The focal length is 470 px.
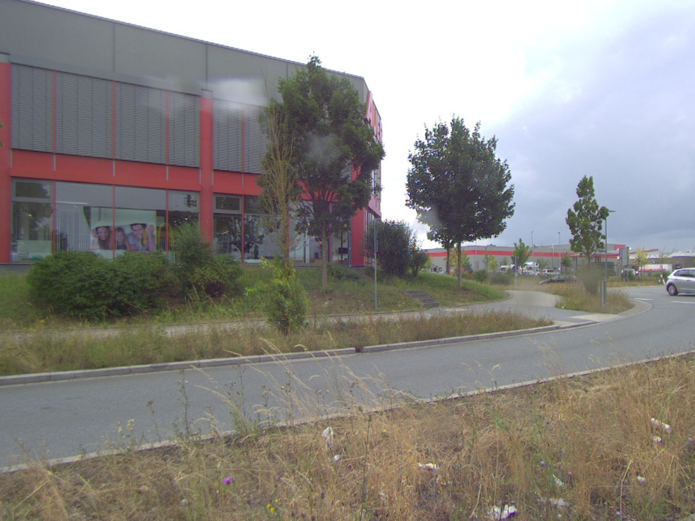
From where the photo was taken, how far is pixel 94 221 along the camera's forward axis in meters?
21.6

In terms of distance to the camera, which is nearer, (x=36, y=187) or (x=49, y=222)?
(x=49, y=222)

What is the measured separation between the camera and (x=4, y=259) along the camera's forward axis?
64.7 ft

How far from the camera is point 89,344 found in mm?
7976

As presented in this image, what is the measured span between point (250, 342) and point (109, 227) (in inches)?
596

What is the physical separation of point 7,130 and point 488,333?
20375mm

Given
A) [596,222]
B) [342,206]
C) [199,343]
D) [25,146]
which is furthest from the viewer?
[596,222]

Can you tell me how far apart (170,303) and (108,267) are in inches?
92.8

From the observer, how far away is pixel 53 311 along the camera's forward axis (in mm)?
13609

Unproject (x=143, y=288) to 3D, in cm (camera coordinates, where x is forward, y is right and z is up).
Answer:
(1479, -629, -83)

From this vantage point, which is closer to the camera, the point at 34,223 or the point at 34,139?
the point at 34,139

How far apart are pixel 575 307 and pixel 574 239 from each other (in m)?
8.51

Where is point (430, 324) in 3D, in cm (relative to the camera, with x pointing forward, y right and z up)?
(1113, 199, -148)

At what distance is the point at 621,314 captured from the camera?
1509 centimetres

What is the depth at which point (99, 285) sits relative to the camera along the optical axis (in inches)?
530

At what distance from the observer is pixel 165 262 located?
53.3 feet

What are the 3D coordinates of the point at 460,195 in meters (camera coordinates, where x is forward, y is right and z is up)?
(20.99, 5.15, 2.81)

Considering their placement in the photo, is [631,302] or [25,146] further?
[25,146]

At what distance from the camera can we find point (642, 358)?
22.8 ft

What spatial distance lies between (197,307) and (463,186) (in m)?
12.7

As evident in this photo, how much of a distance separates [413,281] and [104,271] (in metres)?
13.7

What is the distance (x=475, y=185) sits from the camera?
20.8m

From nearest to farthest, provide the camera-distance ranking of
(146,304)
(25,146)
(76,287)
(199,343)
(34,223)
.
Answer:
(199,343), (76,287), (146,304), (25,146), (34,223)
